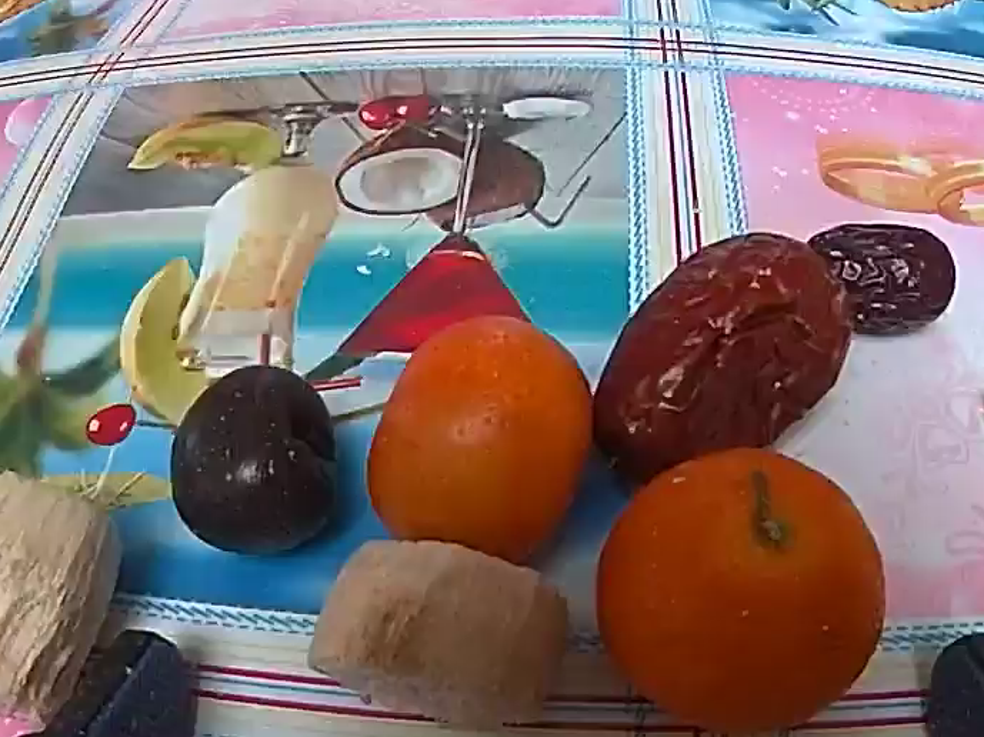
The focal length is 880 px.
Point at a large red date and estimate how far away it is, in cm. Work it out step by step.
Location: (736, 344)
Edges: (658, 287), (779, 433)
Apparent span = sqrt((779 - 658)^2 + (433 - 287)^2) = 190 px
Physical span ≈ 2.7 cm
Depth = focal length * physical span / apparent span = 880 * 2.7 / 190 = 12.5 cm
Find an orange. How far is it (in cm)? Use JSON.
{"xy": [736, 570], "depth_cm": 9.3}
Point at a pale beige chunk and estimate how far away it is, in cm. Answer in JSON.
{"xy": [13, 596], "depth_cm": 9.3}
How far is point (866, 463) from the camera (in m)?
0.133
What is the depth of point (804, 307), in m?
0.123
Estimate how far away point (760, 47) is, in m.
0.200
